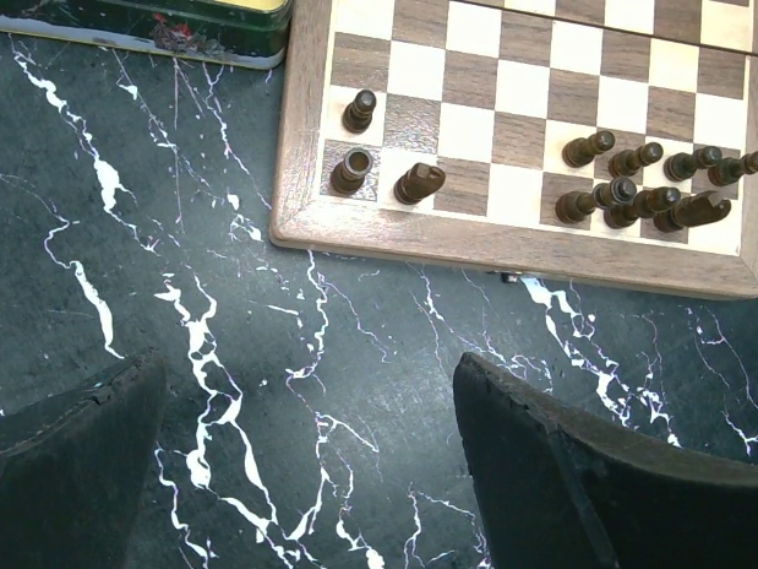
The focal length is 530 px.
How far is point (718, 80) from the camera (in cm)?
30.8
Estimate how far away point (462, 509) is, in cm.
30.1
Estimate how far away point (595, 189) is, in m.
0.261
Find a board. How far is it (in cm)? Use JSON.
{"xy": [496, 82], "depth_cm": 29.0}
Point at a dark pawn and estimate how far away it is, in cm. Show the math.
Pixel: (590, 146)
Edge pixels: (564, 160), (612, 135)
Size in the image = sqrt((612 - 564)**2 + (160 - 135)**2) = 54 px
Physical size ~ 2.7 cm
Distance = focal length * physical size / size in the image = 530 * 2.7 / 54 = 26.5 cm
